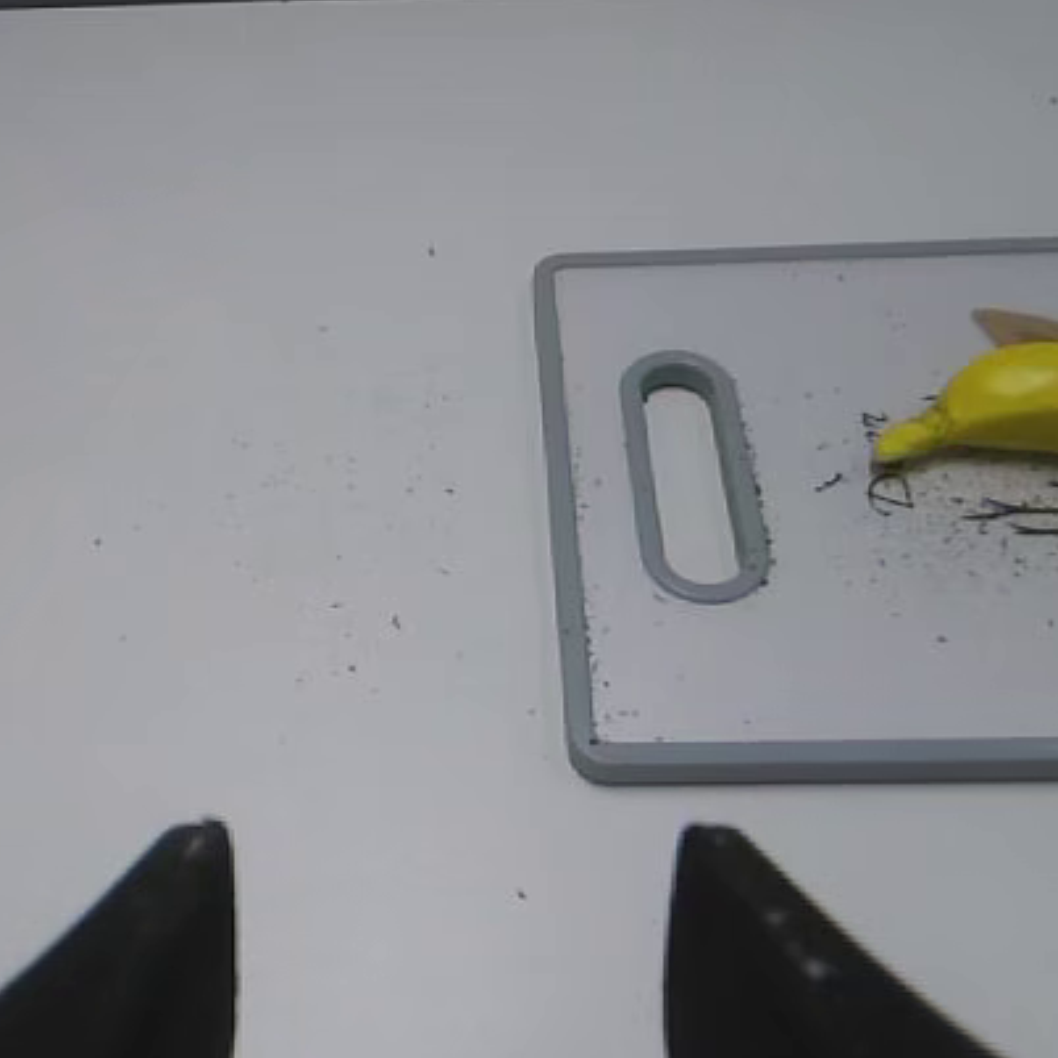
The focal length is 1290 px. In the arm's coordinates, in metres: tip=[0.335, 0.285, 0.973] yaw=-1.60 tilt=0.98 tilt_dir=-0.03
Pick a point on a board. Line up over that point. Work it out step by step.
Board: at (561, 511)
Going straight down, the gripper lands: below the picture
Gap right in the picture ≈ 0.042 m
Gap up in the picture ≈ 0.227 m
Picture right, in the arm's axes = (cos(yaw), sin(yaw)) = (cos(-1.60), sin(-1.60)) = (-0.029, -1.000)
Picture up, in the arm's axes = (-sin(yaw), cos(yaw)) = (1.000, -0.029)
Move = gap right * picture right + gap up * picture up = 0.042 * (-0.029, -1.000) + 0.227 * (1.000, -0.029) = (0.226, -0.049) m
Goal = tip + move = (0.335, 0.285) + (0.226, -0.049) = (0.561, 0.236) m
Length of the move = sqrt(0.226^2 + (-0.049)^2) = 0.231 m
Lined up before moving (within 0.02 m)? 0.231 >= 0.02, so no
